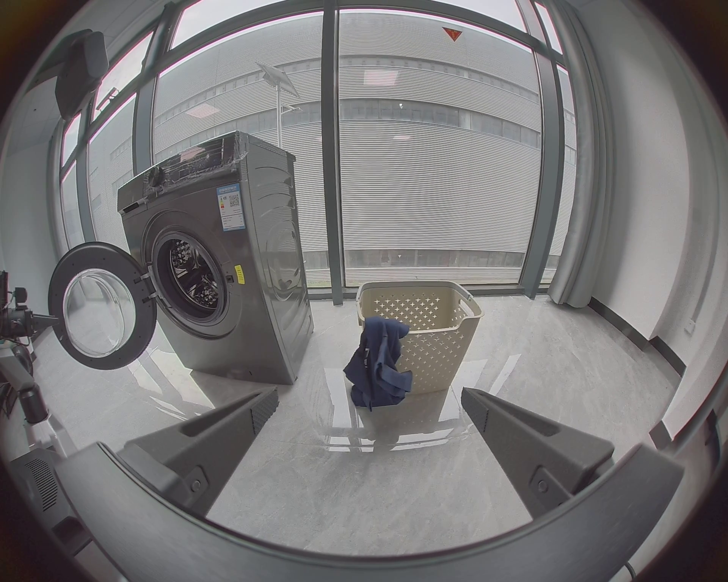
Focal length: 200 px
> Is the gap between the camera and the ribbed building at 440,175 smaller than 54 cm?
No
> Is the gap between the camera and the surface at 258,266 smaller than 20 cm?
No
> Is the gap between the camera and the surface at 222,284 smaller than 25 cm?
No
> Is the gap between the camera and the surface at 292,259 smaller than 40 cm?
No
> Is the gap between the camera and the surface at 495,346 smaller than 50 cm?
No
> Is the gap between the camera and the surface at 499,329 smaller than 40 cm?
No
